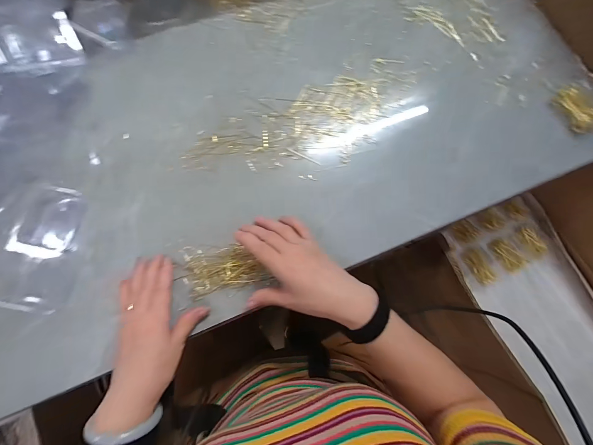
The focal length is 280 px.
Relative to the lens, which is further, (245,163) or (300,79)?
(300,79)

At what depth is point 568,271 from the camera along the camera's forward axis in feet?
1.97

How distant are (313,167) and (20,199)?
395 millimetres

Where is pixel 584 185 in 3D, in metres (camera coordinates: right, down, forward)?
(0.661, -0.084, 0.639)

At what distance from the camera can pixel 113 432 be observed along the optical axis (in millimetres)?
275

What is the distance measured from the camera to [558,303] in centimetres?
57.2

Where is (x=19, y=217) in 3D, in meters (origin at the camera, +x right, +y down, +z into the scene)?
(-0.364, -0.006, 0.365)

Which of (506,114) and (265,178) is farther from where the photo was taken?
(506,114)

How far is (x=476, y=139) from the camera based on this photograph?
43.5 cm

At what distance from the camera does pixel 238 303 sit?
355 millimetres

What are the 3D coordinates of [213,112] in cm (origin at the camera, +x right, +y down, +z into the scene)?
(-12.6, -16.8, 42.4)

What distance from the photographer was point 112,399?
28.7 cm

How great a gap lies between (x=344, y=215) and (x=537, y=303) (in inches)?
19.65

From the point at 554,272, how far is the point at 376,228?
48.7 centimetres

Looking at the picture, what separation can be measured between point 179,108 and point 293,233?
262 millimetres

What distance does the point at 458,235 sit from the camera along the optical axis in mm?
595

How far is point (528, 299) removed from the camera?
57.7 cm

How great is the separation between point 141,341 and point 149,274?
77 mm

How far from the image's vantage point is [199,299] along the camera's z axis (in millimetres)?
353

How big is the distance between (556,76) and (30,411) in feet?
4.00

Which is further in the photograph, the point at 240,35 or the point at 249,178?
the point at 240,35
